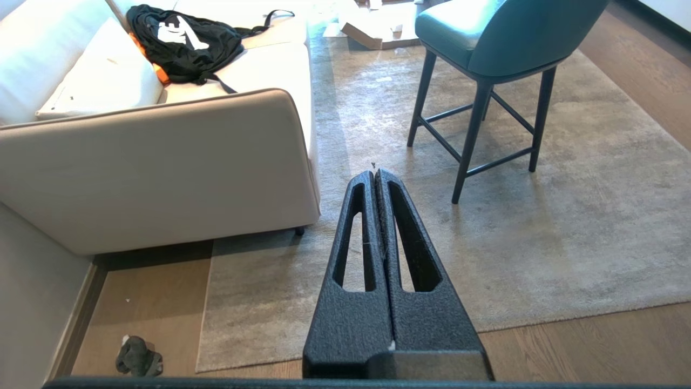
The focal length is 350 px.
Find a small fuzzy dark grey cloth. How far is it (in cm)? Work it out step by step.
Position in the image: (137, 356)
Opposite edges: (119, 352), (162, 362)
Span in the image = √((162 − 119)² + (362 − 352)²) = 44 px
Real span ≈ 12.9 cm
Depth = focal length × real span / span in the image = 350 × 12.9 / 44 = 102.6 cm
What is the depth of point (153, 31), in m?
1.293
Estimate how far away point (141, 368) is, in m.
1.037
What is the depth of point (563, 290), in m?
1.119
